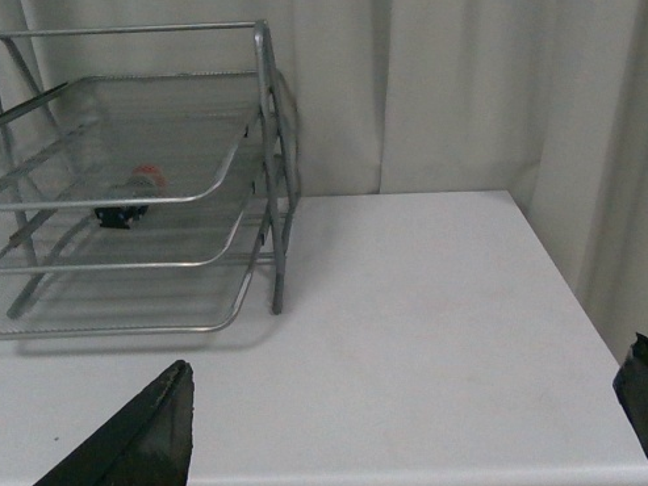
1. Does point (313, 201) lie farther from the camera than point (163, 3)?
A: Yes B: No
A: Yes
2. please estimate depth for point (320, 146)
A: 73.6 centimetres B: 157.7 centimetres C: 16.0 centimetres D: 34.3 centimetres
A: 73.6 centimetres
3. distance point (320, 146) and point (274, 197)
A: 18.9 centimetres B: 9.6 centimetres C: 4.9 centimetres
A: 18.9 centimetres
